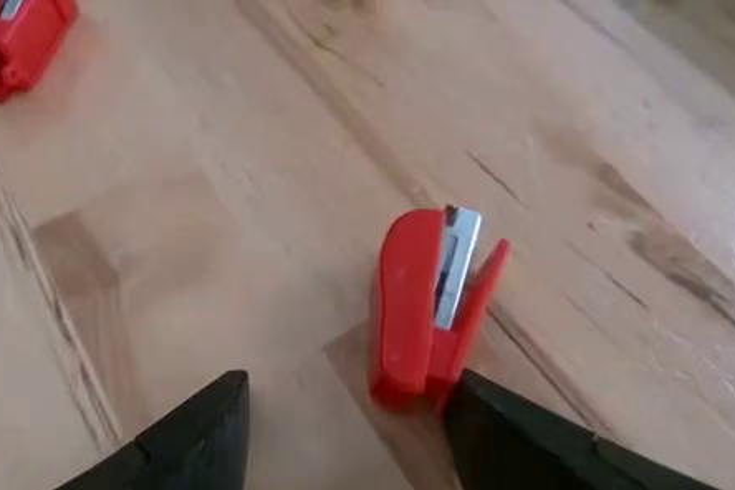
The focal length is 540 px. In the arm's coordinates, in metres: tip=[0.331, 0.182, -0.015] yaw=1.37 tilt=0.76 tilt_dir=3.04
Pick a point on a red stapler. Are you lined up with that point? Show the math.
Red stapler: pixel (429, 307)
Going straight down, the gripper lands at: (355, 391)
Offset right in the picture ≈ 0.015 m
Offset up in the picture ≈ 0.013 m
Picture right, in the arm's axes = (cos(yaw), sin(yaw)) = (cos(1.37), sin(1.37)) = (0.199, 0.980)
Picture up, in the arm's axes = (-sin(yaw), cos(yaw)) = (-0.980, 0.199)
Move = offset right × picture right + offset up × picture up = 0.015 × (0.199, 0.980) + 0.013 × (-0.980, 0.199) = (-0.010, 0.017) m
Target = tip + move = (0.331, 0.182) + (-0.010, 0.017) = (0.321, 0.199) m
Length of the move = √((-0.010)² + 0.017²) = 0.01972 m
Lined up (within 0.02 m)? 0.01972 < 0.02, so yes
